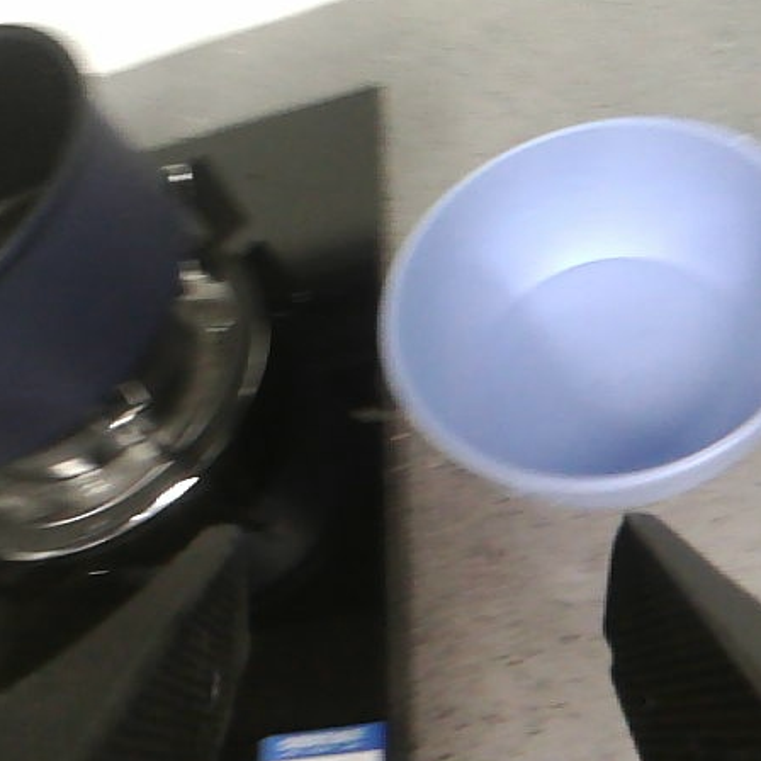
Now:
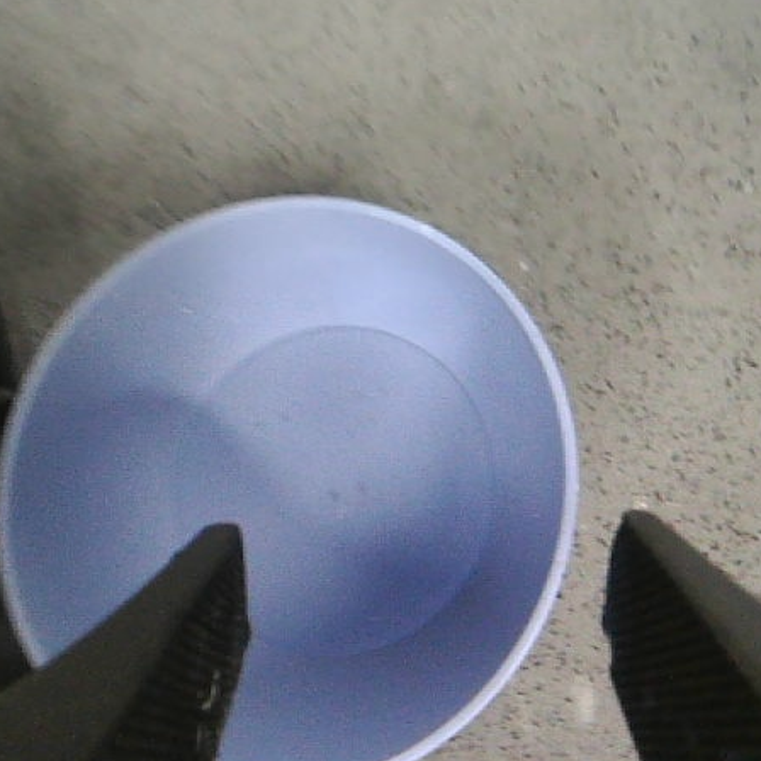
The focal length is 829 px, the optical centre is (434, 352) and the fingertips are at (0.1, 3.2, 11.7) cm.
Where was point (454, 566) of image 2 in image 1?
[699, 443]
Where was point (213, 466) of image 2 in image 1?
[518, 348]
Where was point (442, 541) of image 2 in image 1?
[692, 423]
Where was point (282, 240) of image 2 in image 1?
[613, 156]
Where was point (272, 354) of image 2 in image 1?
[579, 272]
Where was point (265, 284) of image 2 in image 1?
[588, 207]
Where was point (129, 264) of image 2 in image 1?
[492, 164]
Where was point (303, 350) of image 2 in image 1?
[605, 271]
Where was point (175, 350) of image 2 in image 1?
[512, 245]
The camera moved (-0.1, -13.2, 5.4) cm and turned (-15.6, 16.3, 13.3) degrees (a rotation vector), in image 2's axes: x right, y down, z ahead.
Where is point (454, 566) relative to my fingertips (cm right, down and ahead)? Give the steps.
In image 1: (699, 443)
Lens distortion: small
Without the rotation = (699, 443) rotated by (15.6, -16.3, -13.3) degrees = (445, 183)
Disparity in y = 183 - 566 = -383 px
Pixels from centre = 183 - 352 = -169 px
Depth = (focal length * move down - pixels from centre * move ahead) / disparity = (829 * (-13.2) - (-169) * 5.4) / (-383) = (-10942.8 - (-912.6)) / (-383) = -10030.2 / (-383) = 26.2 cm
Right of the camera = (x - centre x) * depth / focal length = (454 - 434) * 26.2 / 829 = 0.6 cm
Down from the camera = (y - centre y) * depth / focal length = (566 - 352) * 26.2 / 829 = 6.8 cm
From the fingertips = (right, down, depth) - fingertips = (0.6, 6.8, 26.2) - (0.1, 3.2, 11.7) = (0.5, 3.6, 14.5) cm
Between the fingers? no
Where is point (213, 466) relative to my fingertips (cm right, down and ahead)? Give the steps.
In image 1: (518, 348)
Lens distortion: small
Without the rotation = (518, 348) rotated by (15.6, -16.3, -13.3) degrees = (248, 123)
Disparity in y = 123 - 466 = -343 px
Pixels from centre = 123 - 352 = -229 px
Depth = (focal length * move down - pixels from centre * move ahead) / disparity = (829 * (-13.2) - (-229) * 5.4) / (-343) = (-10942.8 - (-1236.6)) / (-343) = -9706.2 / (-343) = 28.3 cm
Right of the camera = (x - centre x) * depth / focal length = (213 - 434) * 28.3 / 829 = -7.5 cm
Down from the camera = (y - centre y) * depth / focal length = (466 - 352) * 28.3 / 829 = 3.9 cm
From the fingertips = (right, down, depth) - fingertips = (-7.5, 3.9, 28.3) - (0.1, 3.2, 11.7) = (-7.6, 0.7, 16.6) cm
Between the fingers? no
